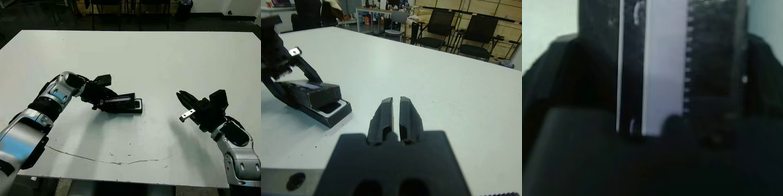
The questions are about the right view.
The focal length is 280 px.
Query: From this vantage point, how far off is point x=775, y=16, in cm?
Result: 16.1cm
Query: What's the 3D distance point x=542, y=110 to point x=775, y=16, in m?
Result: 0.142m
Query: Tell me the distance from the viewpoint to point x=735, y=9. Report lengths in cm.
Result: 8.1cm
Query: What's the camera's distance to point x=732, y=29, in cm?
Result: 8.1cm
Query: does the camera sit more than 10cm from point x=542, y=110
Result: no
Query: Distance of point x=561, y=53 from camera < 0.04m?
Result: no
